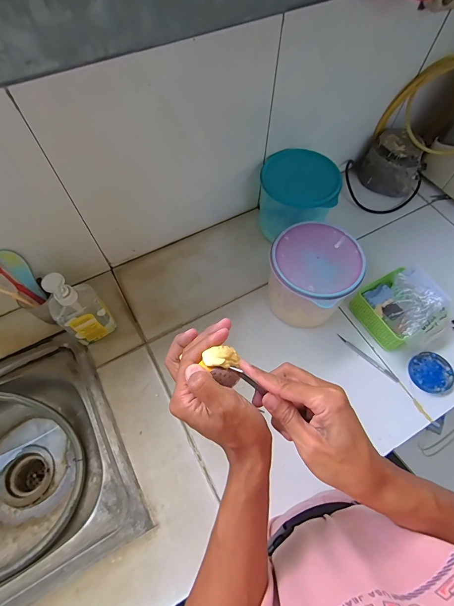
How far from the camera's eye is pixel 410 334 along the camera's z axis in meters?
0.582

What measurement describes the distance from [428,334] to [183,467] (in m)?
0.511

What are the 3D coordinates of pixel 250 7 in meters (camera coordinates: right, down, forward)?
(0.032, -0.408, 0.434)

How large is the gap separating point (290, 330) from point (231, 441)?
1.356 feet

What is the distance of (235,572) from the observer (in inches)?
10.45

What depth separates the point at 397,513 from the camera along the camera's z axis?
0.263 metres

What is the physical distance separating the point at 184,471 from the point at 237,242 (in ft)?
1.635

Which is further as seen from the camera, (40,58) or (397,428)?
(397,428)

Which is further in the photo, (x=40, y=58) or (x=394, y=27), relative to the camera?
(x=394, y=27)

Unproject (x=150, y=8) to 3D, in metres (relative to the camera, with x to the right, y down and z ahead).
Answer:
(-0.094, -0.363, 0.387)

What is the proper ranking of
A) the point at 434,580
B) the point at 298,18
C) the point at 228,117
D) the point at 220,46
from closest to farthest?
the point at 434,580 → the point at 220,46 → the point at 228,117 → the point at 298,18

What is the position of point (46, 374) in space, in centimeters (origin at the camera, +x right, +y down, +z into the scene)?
(-36.8, 14.6, 63.9)

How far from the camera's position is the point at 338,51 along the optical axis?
30.04 inches

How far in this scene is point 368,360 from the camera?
0.630 m

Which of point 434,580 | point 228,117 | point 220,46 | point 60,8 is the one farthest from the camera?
point 228,117

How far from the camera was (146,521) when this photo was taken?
50.7cm

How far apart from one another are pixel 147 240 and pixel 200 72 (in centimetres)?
34.7

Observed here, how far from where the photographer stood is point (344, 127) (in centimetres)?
84.8

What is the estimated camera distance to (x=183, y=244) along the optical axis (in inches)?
29.90

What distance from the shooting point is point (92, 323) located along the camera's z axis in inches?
23.40

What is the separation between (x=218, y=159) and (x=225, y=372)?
54.8 cm

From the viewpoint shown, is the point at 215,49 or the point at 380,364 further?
the point at 380,364

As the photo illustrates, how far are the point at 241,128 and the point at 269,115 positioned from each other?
6.1 centimetres
